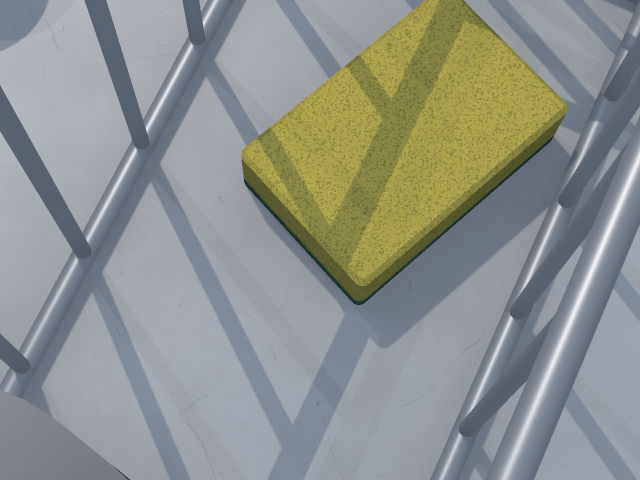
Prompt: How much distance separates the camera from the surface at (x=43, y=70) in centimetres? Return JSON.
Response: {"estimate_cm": 51.2}

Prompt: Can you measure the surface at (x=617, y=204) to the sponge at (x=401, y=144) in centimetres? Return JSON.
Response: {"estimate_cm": 19.6}

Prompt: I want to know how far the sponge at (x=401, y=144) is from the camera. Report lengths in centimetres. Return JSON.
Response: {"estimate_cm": 47.2}

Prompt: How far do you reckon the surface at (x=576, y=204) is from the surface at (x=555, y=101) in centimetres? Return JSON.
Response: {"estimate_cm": 4.2}

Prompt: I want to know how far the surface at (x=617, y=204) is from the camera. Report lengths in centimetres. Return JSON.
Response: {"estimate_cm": 28.0}

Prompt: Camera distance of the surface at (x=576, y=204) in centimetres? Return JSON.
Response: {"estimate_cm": 49.3}

